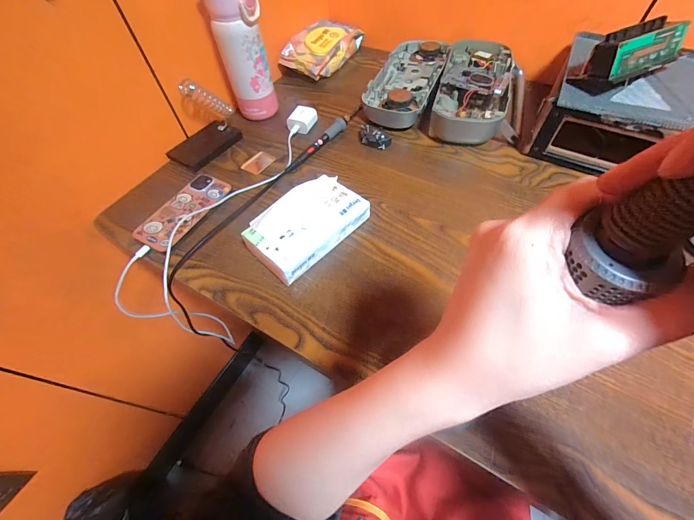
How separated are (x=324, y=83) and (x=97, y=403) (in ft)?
2.87

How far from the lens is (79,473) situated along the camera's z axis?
0.70 metres

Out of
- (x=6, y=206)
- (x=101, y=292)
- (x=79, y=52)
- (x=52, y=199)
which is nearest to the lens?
(x=6, y=206)

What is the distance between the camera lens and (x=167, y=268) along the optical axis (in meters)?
0.40

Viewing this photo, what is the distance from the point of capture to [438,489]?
1.374ft

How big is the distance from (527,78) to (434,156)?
0.30 m

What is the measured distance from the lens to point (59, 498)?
2.224 ft

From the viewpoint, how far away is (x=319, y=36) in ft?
2.10

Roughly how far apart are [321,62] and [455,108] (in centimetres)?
28.6

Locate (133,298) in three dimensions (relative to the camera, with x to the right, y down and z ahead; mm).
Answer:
(-417, 75, 602)

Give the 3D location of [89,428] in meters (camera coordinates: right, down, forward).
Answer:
(-0.588, 0.385, 0.703)

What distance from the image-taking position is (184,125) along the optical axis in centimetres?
51.2

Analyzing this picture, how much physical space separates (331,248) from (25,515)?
0.86m

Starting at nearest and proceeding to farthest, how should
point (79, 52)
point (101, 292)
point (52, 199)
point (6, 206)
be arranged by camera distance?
point (6, 206) < point (52, 199) < point (79, 52) < point (101, 292)

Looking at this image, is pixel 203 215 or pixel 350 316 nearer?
pixel 350 316

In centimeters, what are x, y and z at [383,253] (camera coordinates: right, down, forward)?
(4.9, -0.8, 41.0)

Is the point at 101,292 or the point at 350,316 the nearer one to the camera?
the point at 350,316

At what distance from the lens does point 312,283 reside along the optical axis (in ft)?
1.28

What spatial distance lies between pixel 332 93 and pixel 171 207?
39.1cm

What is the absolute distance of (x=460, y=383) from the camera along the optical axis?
0.14 meters

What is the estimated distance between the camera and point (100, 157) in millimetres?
464

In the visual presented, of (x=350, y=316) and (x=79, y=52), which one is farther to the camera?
(x=79, y=52)

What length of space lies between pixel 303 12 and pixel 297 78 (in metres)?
0.14
